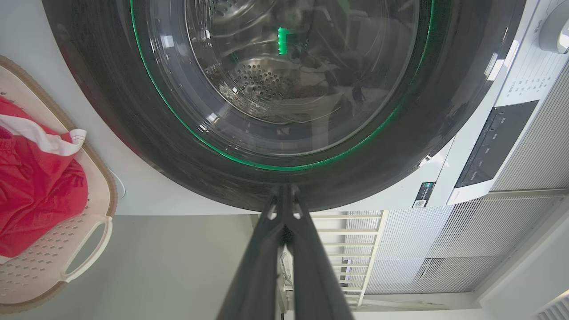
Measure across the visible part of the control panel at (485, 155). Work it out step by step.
True span ≈ 14.9 cm
Opposite edges: (468, 185), (516, 104)
Span in the image = sqrt((516 - 468)^2 + (185 - 104)^2) = 94 px
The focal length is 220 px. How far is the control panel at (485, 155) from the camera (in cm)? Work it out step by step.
Depth = focal length * true span / span in the image = 220 * 14.9 / 94 = 34.9 cm
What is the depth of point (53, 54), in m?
0.258
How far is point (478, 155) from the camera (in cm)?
33.9
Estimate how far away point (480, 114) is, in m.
0.292
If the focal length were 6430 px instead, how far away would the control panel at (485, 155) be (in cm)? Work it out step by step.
Depth = focal length * true span / span in the image = 6430 * 14.9 / 94 = 1019.2 cm
